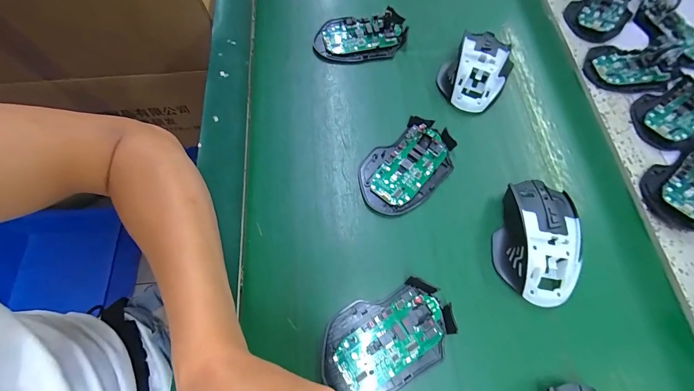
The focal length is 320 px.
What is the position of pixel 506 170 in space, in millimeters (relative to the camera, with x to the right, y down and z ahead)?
(172, -27, 348)

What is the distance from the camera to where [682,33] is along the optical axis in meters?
0.42

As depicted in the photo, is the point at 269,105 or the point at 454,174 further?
the point at 269,105

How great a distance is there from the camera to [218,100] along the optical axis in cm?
36.9

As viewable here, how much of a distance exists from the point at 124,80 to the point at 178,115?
0.09m

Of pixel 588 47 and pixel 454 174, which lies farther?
pixel 588 47

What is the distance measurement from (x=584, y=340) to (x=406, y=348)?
0.16 metres

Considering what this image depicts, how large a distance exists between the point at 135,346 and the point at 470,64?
0.50m

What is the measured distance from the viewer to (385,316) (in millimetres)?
276

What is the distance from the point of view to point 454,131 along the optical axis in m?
0.36

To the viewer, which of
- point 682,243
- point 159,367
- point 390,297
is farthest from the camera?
point 159,367

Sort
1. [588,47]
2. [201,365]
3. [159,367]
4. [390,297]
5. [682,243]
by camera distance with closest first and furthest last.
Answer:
[201,365], [390,297], [682,243], [159,367], [588,47]

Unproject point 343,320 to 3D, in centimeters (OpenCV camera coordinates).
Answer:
(-0.3, 10.8, 28.0)

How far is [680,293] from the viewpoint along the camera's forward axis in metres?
0.30

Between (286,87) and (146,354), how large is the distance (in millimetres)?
355

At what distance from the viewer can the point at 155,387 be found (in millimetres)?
361

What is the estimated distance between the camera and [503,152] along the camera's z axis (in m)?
0.36

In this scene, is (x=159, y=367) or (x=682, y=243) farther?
(x=159, y=367)

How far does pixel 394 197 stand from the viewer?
322 mm

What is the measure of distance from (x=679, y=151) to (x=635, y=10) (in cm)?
22.2

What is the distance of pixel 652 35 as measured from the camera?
1.418ft

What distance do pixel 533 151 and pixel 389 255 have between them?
7.99 inches

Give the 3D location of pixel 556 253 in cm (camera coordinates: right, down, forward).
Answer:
(18.3, 5.0, 28.2)
